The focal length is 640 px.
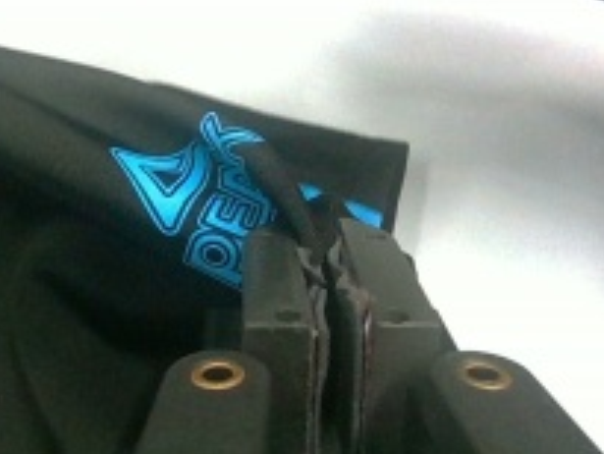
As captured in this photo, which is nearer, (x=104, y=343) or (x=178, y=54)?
(x=104, y=343)

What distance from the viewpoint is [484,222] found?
23.0 cm

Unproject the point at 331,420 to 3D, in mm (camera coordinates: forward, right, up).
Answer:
(89, 4, -27)

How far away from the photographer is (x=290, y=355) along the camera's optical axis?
81 mm

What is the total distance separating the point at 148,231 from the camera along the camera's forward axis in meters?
0.202

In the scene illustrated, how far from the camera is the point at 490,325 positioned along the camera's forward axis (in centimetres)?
20.9

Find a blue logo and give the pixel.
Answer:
(198, 196)

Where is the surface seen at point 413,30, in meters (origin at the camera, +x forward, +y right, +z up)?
(0.277, 0.046, 0.082)

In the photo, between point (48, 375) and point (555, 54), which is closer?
point (48, 375)

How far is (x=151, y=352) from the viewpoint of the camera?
195mm

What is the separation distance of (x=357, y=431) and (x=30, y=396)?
0.135 m

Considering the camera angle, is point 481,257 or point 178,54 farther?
point 178,54

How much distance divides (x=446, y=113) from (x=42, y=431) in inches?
7.21

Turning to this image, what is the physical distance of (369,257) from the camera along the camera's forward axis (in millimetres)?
99

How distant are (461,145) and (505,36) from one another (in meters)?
0.064

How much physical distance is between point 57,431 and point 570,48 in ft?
0.808

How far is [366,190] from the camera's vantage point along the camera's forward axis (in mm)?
225

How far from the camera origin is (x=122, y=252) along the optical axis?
0.205 m
